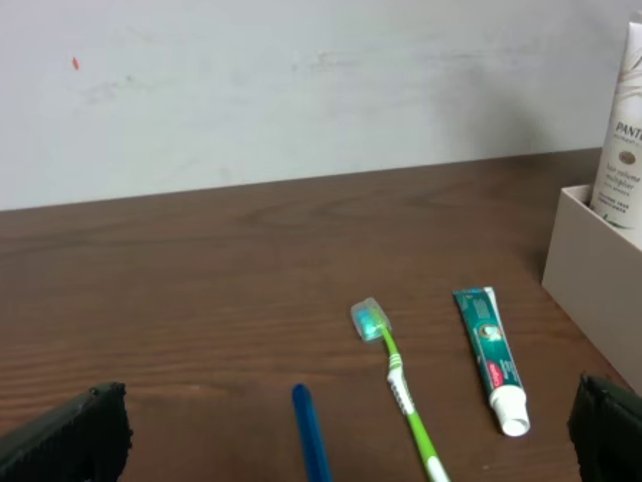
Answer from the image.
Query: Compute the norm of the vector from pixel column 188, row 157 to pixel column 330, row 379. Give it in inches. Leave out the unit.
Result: 15
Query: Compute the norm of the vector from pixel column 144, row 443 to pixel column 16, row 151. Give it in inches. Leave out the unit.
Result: 18
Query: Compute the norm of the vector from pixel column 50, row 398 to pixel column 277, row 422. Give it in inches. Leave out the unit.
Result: 7
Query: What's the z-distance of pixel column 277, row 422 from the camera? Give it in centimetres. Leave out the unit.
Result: 30
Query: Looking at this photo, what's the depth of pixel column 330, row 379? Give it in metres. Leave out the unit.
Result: 0.33
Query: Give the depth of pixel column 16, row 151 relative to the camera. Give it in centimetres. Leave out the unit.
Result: 58
